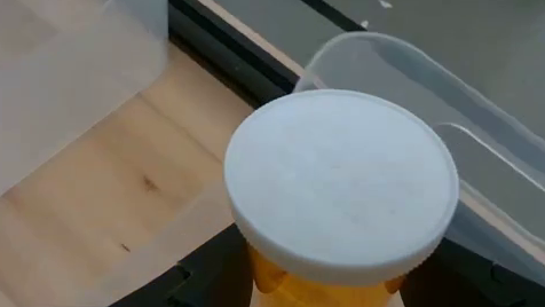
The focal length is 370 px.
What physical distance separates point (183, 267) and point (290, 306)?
2.6 centimetres

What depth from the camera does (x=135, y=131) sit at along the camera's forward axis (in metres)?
0.18

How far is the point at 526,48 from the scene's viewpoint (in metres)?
1.56

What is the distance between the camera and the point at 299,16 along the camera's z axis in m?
1.51

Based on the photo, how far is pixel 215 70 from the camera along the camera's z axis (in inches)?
7.81

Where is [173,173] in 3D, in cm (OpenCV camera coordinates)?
(-4.5, 0.9, 17.3)

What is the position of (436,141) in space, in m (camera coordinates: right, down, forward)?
(0.034, -0.002, 0.075)

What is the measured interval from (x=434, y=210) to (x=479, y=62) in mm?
1683

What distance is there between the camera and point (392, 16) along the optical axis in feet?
5.08

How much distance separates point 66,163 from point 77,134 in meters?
0.01

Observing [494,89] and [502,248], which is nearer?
[502,248]

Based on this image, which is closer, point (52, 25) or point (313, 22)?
point (52, 25)

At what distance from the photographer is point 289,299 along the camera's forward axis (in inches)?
3.10

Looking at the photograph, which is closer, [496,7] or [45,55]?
[45,55]

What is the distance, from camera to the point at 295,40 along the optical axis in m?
1.45

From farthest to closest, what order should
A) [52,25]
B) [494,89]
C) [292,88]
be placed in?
[494,89]
[52,25]
[292,88]

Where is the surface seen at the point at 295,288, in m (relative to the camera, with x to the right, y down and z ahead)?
(0.005, 0.026, 0.071)

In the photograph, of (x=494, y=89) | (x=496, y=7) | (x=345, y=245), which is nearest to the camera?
(x=345, y=245)

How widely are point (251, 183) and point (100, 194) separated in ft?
0.39

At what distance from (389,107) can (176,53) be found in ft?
0.51

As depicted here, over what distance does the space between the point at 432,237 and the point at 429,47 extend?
161.5cm

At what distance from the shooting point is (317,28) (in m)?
1.49

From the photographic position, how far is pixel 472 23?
1.60 meters
